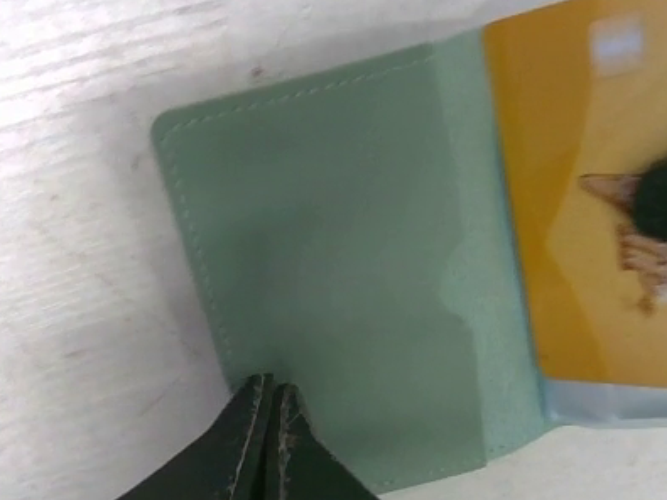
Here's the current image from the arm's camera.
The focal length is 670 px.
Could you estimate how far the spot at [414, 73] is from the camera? 14.7 cm
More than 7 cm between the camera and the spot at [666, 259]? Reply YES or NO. YES
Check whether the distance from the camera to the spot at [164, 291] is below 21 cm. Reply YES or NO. YES
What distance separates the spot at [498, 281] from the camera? 15.9 cm
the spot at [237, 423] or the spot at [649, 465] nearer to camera the spot at [237, 423]
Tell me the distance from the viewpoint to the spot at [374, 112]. 14.6 cm
